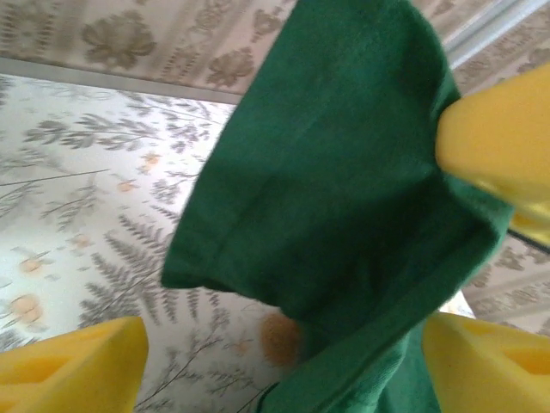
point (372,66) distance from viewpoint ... 8.4 centimeters
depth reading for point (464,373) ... 7.3 centimeters
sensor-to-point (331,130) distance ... 9.7 centimeters
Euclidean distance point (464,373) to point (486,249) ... 2.9 centimeters
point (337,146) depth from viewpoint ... 9.9 centimeters
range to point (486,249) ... 8.0 centimeters
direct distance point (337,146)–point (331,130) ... 0.5 centimeters
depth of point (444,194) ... 9.1 centimeters
